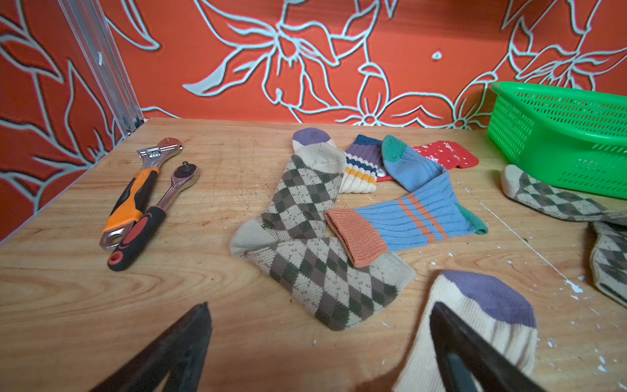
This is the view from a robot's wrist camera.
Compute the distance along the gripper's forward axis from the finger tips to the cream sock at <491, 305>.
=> 0.064 m
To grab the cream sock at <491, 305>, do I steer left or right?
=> Right
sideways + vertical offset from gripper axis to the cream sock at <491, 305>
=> Right: 0.151 m, down: 0.081 m
